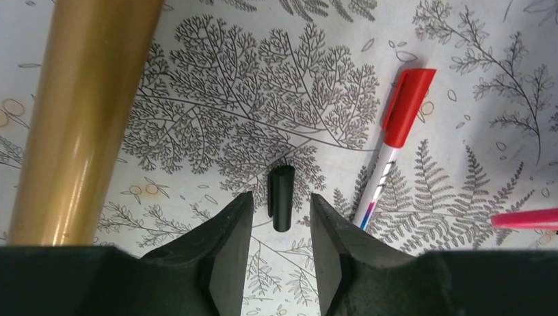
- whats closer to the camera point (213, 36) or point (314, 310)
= point (213, 36)
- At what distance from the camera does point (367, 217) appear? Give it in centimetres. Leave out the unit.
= 17
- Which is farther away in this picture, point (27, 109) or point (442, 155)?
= point (442, 155)
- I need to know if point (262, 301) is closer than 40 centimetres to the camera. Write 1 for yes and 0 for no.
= 1
